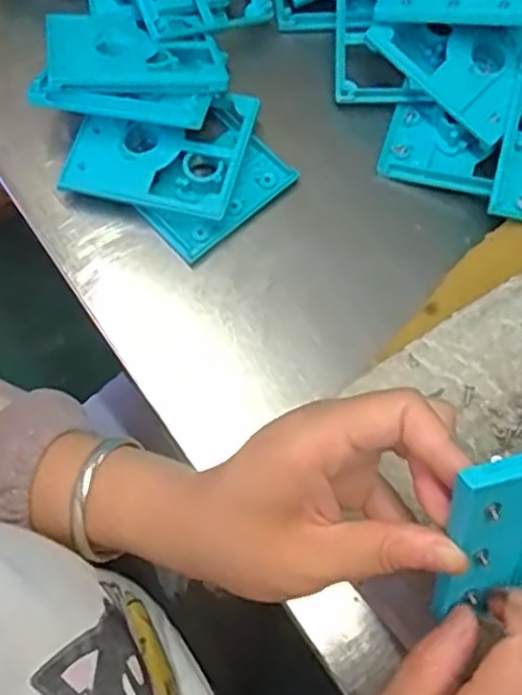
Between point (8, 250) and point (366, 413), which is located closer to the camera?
point (366, 413)

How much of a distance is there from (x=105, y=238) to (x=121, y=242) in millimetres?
11

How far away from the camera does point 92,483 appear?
319 millimetres

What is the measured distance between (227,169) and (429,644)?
0.997 feet

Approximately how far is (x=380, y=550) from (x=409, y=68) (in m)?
0.35

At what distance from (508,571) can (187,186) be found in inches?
12.09

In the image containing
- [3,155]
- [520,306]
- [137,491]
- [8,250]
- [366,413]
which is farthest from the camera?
[8,250]

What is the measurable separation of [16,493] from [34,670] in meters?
0.09

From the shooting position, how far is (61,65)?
0.47 metres

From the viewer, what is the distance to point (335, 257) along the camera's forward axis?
484mm

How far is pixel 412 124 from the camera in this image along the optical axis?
51.1cm

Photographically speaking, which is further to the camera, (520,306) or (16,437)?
(520,306)

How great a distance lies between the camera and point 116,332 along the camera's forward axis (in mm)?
462

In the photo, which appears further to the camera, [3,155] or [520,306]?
[3,155]

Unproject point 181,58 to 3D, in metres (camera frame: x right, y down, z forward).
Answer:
(-0.053, -0.192, 0.477)

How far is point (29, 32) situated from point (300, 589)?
45.6 centimetres

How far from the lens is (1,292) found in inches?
50.71

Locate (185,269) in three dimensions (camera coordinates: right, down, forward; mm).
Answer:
(-50, -52, 476)

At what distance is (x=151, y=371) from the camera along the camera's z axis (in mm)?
460

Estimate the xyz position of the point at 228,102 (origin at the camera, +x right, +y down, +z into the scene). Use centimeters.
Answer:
(-2.3, -16.8, 49.4)

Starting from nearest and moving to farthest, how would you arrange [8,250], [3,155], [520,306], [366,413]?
[366,413]
[520,306]
[3,155]
[8,250]

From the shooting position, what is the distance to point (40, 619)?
25.5 centimetres

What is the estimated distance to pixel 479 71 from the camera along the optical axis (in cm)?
48.6
